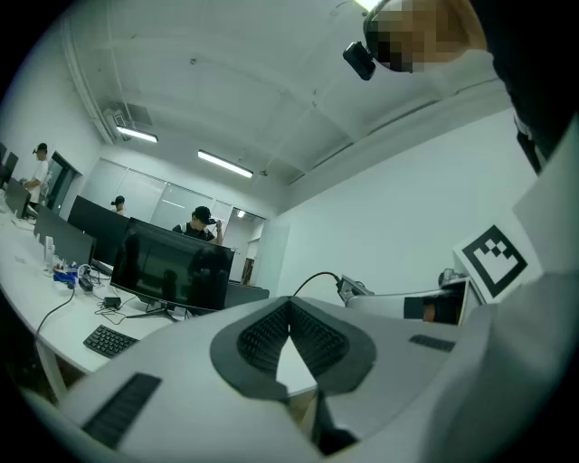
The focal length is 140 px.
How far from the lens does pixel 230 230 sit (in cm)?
339.7

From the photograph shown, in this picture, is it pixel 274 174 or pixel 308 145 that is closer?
pixel 308 145

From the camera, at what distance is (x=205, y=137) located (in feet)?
8.196

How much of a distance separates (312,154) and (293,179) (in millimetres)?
1099

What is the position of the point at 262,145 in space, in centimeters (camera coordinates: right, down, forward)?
(-55.4, -177.0, 251.7)

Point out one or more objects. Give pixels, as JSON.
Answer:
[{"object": "keyboard", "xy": [109, 342]}]

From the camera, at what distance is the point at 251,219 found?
145.90 inches

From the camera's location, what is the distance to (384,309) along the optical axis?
0.103 m

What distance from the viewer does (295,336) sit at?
0.308 ft

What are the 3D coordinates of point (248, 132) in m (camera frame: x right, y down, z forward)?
(-0.829, -1.978, 2.330)

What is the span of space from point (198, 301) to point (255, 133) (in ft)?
9.559

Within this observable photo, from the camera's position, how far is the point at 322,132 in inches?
82.88

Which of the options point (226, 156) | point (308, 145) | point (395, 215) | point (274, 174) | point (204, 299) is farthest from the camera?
point (274, 174)

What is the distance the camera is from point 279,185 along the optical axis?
3.701m

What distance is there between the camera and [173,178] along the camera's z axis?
2.388m

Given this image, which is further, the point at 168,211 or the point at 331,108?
the point at 168,211

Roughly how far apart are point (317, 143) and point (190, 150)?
294.1cm

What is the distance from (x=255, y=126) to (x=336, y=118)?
1.483m
